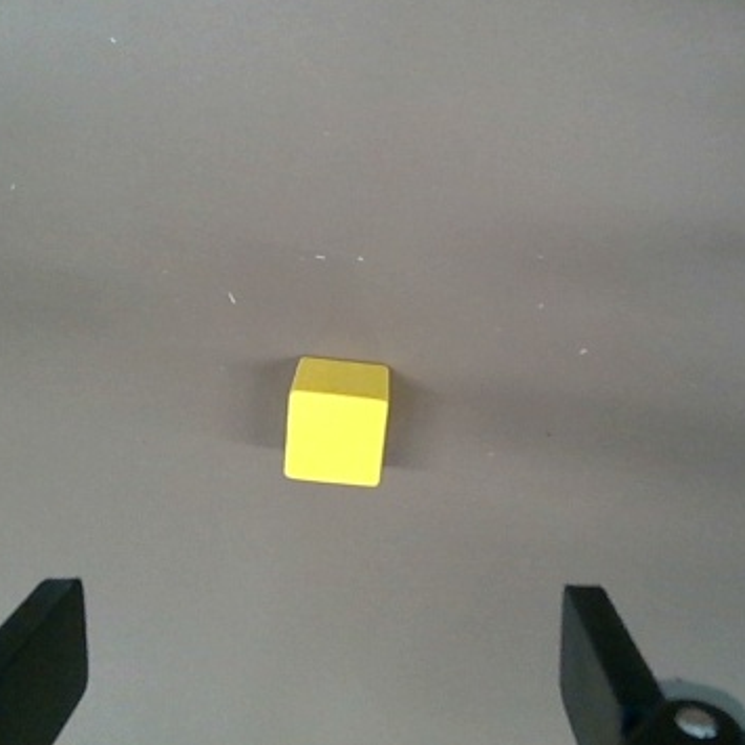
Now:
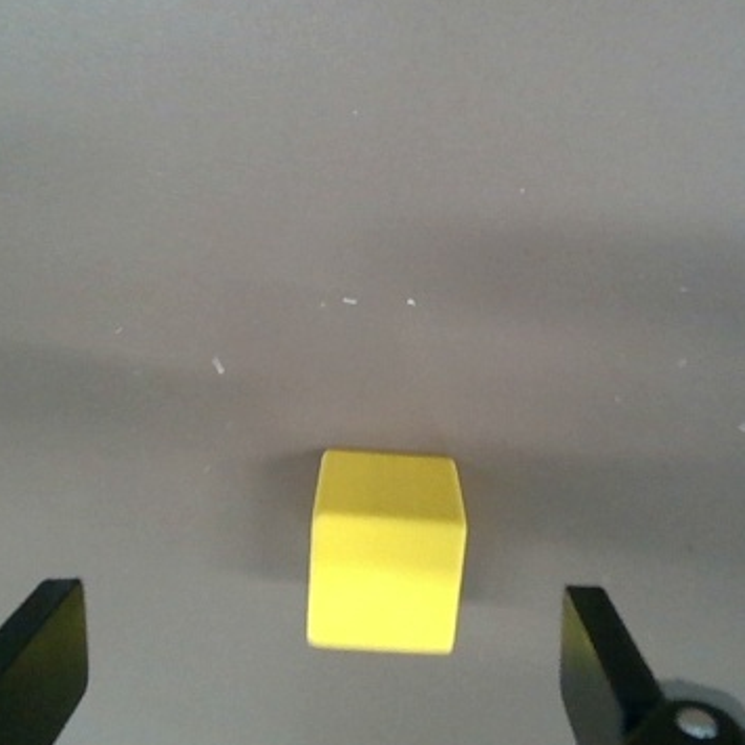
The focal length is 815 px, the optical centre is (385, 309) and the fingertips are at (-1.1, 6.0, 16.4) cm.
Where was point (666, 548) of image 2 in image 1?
[536, 433]
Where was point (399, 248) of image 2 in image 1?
[359, 224]
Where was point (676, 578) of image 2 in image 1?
[541, 454]
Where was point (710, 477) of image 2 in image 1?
[568, 386]
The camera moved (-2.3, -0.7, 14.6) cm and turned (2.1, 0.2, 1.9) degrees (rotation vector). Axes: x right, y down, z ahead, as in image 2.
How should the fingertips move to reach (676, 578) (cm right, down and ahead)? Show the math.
Same point in image 1: (541, 454)
Lens distortion: small
Corrected for the turn = (541, 454) rotated by (-2.1, -0.2, -1.9) degrees = (544, 480)
Shift in x = 544 − 676 = -132 px
Pixels from centre = 544 − 385 = 159 px
Depth = (focal length × move right − pixels from centre × move ahead) ÷ shift = (815 × (-2.3) − 159 × 14.6) ÷ (-132) = (-1874.5 − 2321.4) ÷ (-132) = -4195.9 ÷ (-132) = 31.8 cm
Right of the camera = (x − centre x) × depth ÷ focal length = (676 − 385) × 31.8 ÷ 815 = 11.4 cm
Down from the camera = (y − centre y) × depth ÷ focal length = (578 − 309) × 31.8 ÷ 815 = 10.5 cm
Offset = (right, down, depth) − fingertips = (11.4, 10.5, 31.8) − (-1.1, 6.0, 16.4) = (12.5, 4.5, 15.4) cm
Is that point where the fingertips would close? no
